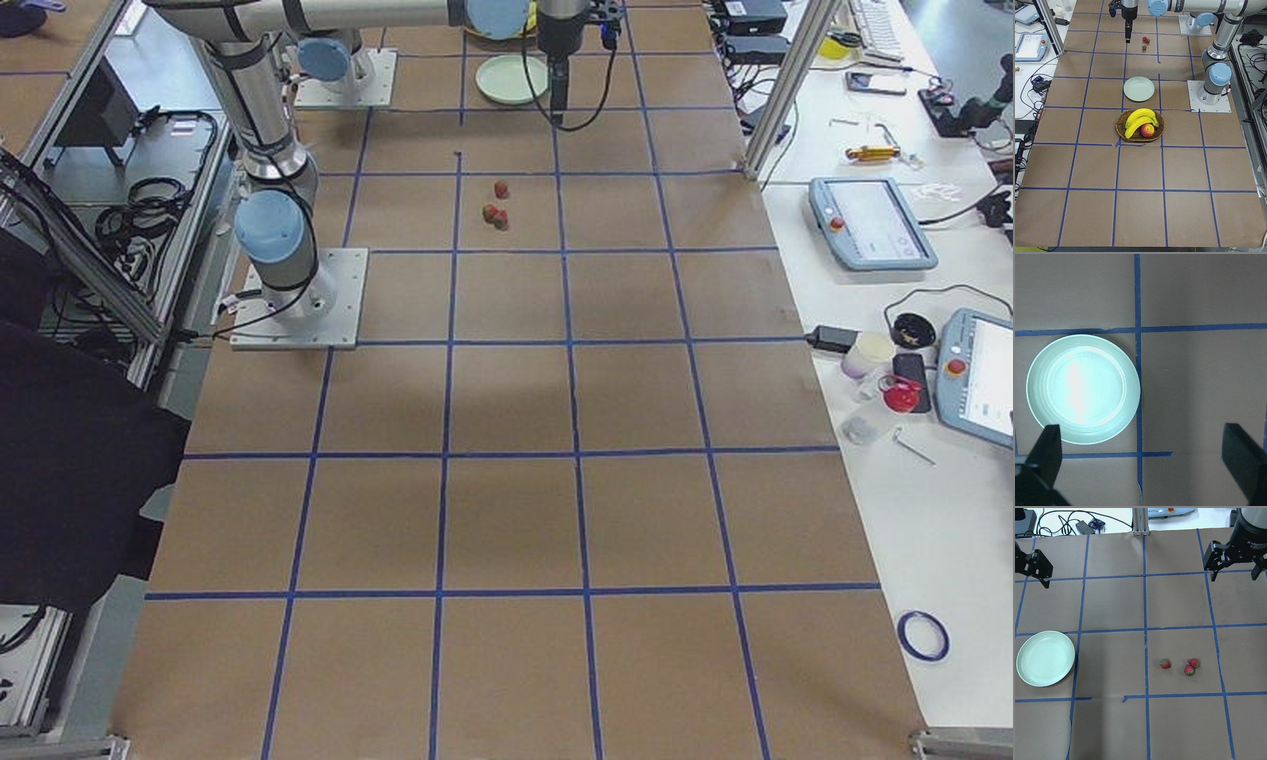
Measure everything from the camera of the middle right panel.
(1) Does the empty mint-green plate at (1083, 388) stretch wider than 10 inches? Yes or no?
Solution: No
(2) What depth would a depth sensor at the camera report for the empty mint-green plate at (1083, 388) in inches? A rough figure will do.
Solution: 19 inches or so.
